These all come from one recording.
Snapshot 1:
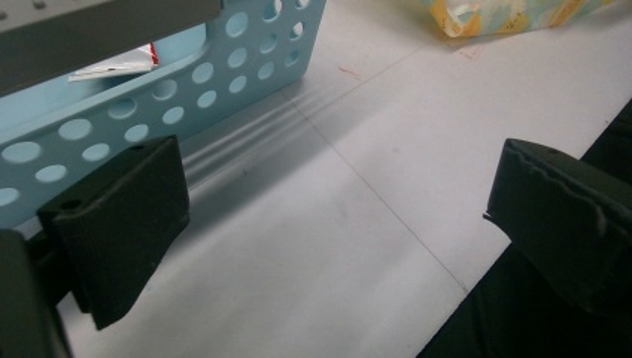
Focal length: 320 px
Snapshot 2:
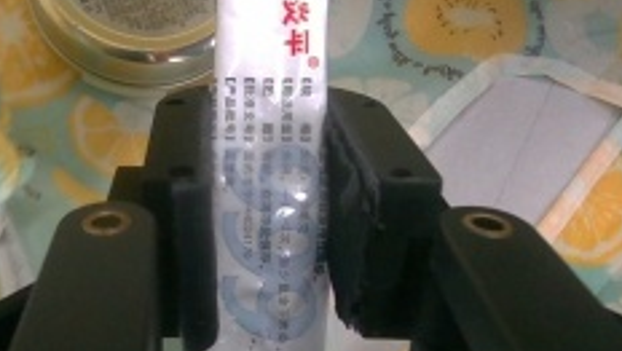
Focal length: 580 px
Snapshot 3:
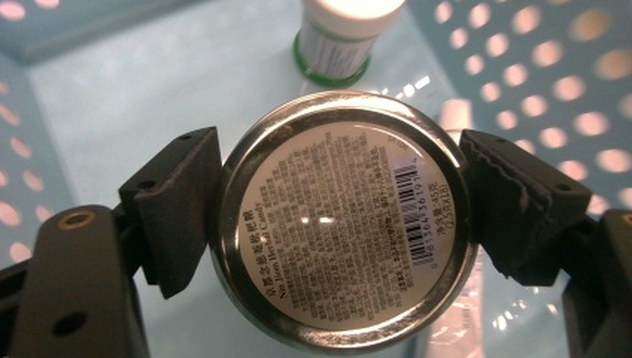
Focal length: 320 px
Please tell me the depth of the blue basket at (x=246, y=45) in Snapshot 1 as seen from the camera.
About 0.121 m.

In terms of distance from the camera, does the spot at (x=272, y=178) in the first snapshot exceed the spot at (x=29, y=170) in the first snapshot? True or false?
True.

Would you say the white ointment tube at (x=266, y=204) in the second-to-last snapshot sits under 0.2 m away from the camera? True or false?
True.

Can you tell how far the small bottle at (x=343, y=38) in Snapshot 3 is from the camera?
About 0.126 m.

